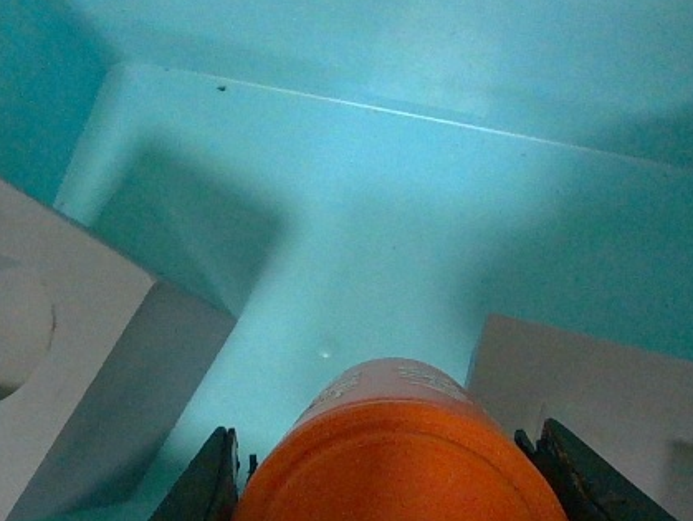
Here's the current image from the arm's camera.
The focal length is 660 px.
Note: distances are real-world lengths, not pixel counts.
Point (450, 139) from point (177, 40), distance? 128 mm
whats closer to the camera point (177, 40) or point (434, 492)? point (434, 492)
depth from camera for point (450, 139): 289 mm
